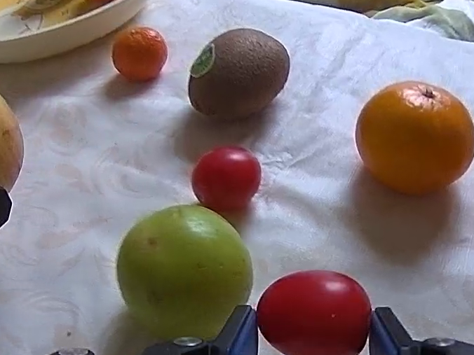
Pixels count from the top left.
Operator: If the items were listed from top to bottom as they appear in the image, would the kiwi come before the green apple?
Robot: Yes
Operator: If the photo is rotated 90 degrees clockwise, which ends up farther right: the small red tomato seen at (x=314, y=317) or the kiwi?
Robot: The kiwi
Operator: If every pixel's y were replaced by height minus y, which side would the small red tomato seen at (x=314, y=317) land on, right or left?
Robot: Right
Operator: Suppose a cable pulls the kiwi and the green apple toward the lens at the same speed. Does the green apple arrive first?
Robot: Yes
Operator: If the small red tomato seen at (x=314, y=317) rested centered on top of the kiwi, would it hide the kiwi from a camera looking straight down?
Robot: No
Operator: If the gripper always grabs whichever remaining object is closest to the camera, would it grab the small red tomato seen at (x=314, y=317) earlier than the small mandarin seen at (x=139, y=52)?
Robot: Yes
